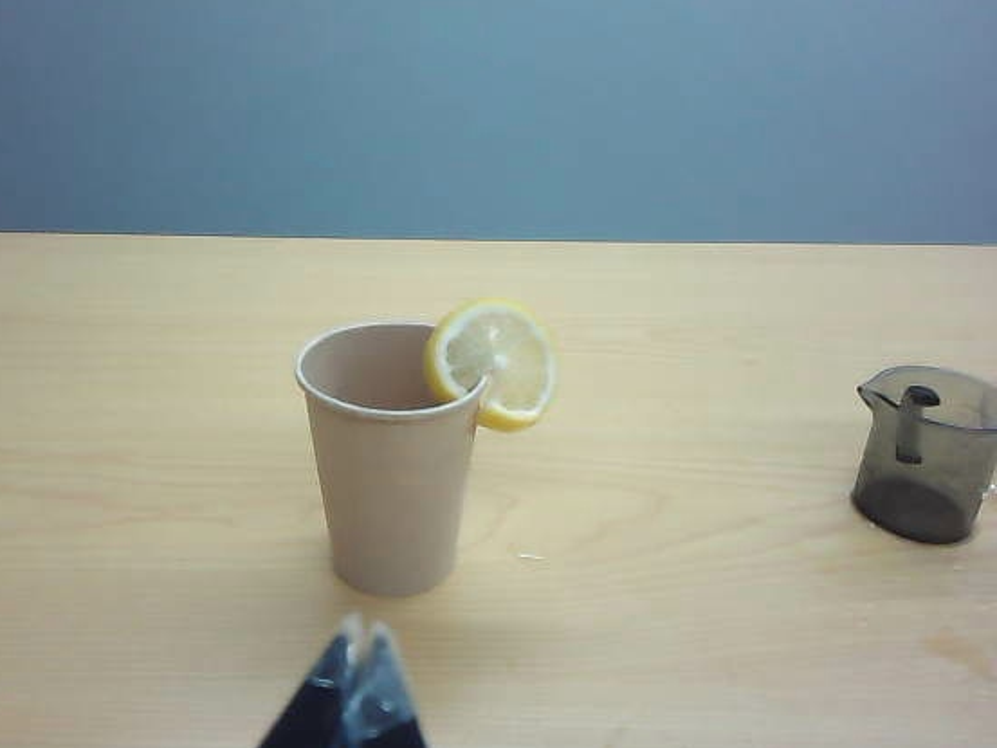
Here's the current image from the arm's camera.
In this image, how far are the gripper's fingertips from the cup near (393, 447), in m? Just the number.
0.195
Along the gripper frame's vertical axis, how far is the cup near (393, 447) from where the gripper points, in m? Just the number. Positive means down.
0.094
